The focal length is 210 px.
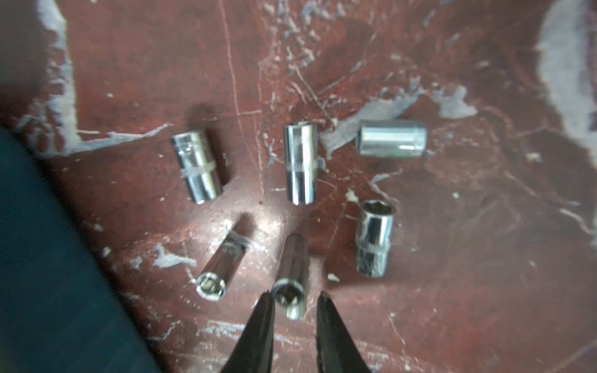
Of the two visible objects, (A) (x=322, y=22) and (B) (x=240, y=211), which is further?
(B) (x=240, y=211)

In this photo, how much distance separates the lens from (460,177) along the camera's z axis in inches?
2.96

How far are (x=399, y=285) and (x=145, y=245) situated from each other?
129 mm

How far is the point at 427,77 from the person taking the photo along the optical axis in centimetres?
6.6

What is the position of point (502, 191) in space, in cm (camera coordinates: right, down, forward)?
(7.5, 0.3, 7.5)

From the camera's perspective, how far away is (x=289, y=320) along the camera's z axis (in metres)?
0.115

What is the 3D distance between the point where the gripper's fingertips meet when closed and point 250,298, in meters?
0.031

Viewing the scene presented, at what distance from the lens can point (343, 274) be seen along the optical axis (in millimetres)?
99

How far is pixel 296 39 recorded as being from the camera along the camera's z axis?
0.222ft

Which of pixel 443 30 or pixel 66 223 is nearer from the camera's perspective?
pixel 443 30

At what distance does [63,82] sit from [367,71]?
11.9 cm

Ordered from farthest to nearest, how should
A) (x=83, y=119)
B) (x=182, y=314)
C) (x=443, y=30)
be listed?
(x=182, y=314)
(x=83, y=119)
(x=443, y=30)

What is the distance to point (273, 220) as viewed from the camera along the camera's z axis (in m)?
0.094

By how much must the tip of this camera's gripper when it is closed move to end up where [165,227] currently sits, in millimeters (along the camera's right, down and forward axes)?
(-65, -30, 9)

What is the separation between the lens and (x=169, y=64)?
76 mm

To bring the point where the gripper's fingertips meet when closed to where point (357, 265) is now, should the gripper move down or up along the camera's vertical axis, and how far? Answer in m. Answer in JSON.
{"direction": "up", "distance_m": 0.020}

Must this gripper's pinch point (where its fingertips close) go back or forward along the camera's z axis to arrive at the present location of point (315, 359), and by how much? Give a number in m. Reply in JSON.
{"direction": "forward", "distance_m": 0.029}

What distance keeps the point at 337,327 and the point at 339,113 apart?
0.069 meters

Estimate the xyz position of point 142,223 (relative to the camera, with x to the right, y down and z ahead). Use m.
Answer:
(-0.076, 0.019, 0.106)

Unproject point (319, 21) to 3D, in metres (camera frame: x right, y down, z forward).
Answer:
(0.008, -0.047, 0.065)

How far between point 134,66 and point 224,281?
0.084m

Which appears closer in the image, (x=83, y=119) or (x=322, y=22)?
(x=322, y=22)

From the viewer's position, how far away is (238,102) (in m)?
0.077

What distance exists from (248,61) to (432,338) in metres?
0.144

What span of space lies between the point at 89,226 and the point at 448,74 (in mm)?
173

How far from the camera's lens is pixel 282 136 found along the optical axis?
0.261 ft

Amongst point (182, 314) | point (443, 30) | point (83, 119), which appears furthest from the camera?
point (182, 314)
